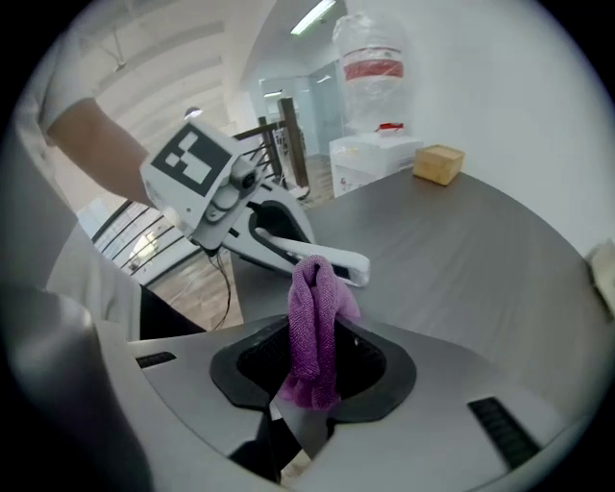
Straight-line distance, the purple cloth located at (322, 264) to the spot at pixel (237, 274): 19.4 cm.
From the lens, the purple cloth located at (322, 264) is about 10.0 cm away.
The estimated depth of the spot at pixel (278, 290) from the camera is 19.7 cm.
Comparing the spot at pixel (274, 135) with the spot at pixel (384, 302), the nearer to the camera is the spot at pixel (384, 302).
